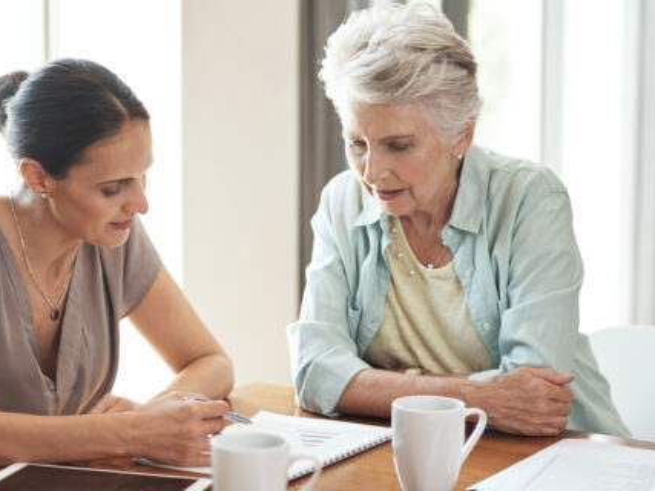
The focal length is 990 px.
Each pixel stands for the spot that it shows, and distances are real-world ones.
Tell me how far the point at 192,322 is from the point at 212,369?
0.39 ft

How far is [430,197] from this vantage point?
5.35 feet

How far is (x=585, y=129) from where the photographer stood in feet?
14.4

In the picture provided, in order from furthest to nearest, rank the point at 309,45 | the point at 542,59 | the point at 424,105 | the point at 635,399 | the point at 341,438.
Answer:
the point at 542,59 > the point at 309,45 > the point at 635,399 > the point at 424,105 > the point at 341,438

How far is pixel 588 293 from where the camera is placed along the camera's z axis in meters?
4.46

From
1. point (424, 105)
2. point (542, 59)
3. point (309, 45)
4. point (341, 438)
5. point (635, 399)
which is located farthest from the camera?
point (542, 59)

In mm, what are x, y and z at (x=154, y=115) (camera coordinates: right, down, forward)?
(-471, -352, 2693)

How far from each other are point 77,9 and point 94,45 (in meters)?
0.12

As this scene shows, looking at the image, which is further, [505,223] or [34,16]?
[34,16]

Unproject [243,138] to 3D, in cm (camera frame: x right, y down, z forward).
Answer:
(-22, -28, 260)

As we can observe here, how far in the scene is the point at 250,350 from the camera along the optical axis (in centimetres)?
267

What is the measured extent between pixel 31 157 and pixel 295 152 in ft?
3.96

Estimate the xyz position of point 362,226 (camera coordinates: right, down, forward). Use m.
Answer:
(0.06, -0.03, 1.67)

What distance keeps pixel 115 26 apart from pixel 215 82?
0.37m

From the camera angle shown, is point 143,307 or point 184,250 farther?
point 184,250

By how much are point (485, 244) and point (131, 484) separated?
735 mm

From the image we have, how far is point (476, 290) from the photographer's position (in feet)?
5.21

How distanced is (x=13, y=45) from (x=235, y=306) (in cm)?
96

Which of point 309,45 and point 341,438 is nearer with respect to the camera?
point 341,438

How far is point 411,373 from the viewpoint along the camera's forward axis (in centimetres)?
152

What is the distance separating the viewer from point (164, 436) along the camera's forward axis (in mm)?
1167

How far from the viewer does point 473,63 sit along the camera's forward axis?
1.58 metres

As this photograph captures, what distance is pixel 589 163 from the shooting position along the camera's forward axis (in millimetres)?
4420
